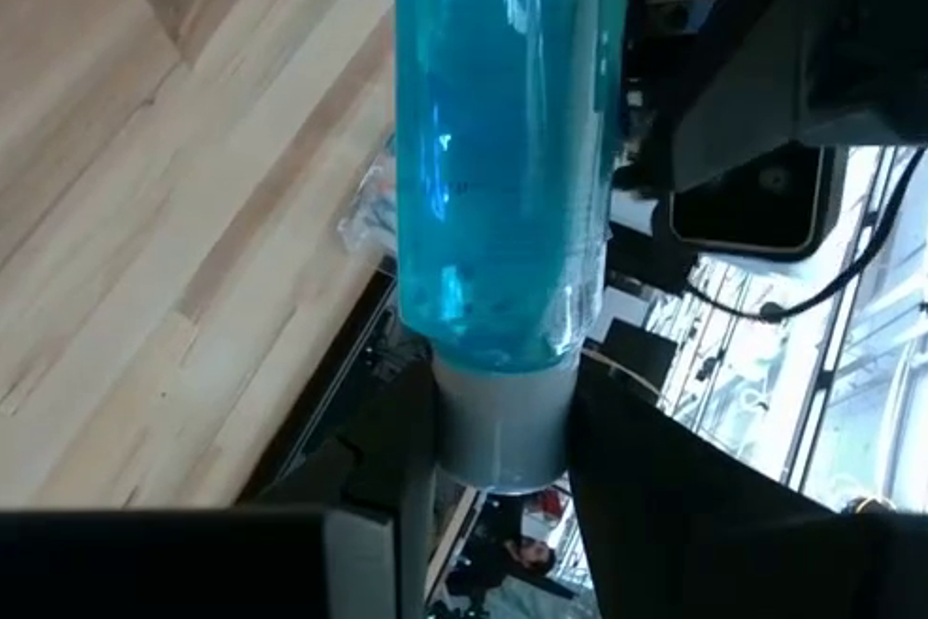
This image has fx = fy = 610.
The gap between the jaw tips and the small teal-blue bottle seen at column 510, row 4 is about 64 mm.
